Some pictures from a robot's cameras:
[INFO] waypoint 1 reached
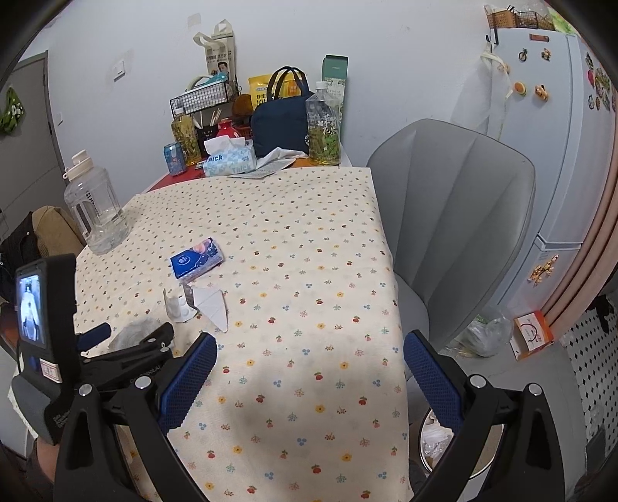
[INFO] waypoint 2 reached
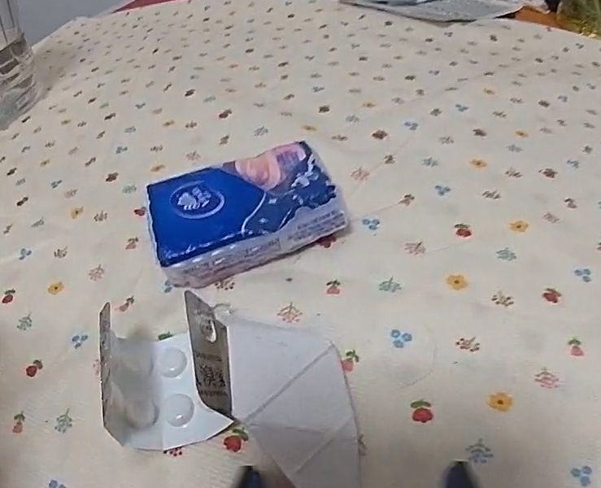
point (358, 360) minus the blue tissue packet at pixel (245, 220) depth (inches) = -1
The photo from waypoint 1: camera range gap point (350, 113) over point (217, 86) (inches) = 8
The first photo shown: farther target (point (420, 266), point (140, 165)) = point (140, 165)
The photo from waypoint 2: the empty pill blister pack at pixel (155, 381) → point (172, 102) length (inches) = 8
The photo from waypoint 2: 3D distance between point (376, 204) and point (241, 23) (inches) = 12
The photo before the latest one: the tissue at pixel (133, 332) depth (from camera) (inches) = 9
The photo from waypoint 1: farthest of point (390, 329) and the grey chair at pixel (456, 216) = grey chair at pixel (456, 216)
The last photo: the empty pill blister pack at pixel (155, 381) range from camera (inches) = 6
